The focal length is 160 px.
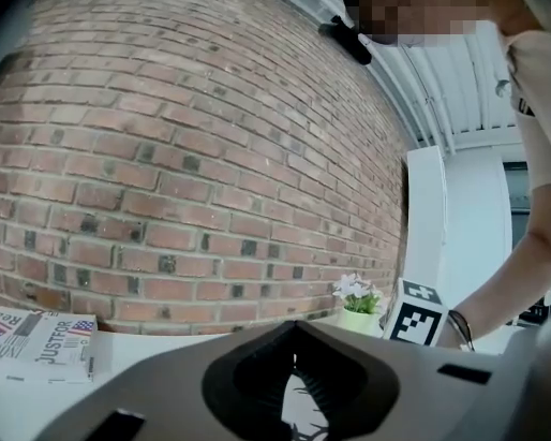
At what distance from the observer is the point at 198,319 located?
13.21 inches

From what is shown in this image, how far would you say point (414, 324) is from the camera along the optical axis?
12.1 cm

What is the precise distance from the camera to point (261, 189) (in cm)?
45.2

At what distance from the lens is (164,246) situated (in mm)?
321

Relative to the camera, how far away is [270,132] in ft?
1.567

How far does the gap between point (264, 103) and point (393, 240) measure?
3.613 feet

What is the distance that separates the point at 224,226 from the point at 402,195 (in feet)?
4.393

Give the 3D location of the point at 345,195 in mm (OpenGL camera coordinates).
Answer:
(297, 111, -652)

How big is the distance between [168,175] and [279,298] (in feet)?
1.459

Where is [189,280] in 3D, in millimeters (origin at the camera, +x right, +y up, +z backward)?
(-203, -135, -340)

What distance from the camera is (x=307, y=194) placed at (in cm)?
54.0

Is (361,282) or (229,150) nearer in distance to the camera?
(229,150)

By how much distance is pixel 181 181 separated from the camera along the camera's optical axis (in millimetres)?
350

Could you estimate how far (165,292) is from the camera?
308mm

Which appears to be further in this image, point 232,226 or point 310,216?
point 310,216

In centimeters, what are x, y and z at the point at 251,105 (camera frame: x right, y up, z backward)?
(-7.7, 35.0, -44.8)

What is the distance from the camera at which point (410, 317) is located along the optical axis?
5.02 inches

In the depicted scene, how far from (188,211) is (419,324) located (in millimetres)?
454

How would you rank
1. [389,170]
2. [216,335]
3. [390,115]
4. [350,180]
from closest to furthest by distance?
[216,335] → [350,180] → [389,170] → [390,115]

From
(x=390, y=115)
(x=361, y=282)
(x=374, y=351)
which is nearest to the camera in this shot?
(x=374, y=351)

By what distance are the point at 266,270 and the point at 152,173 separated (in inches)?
14.78
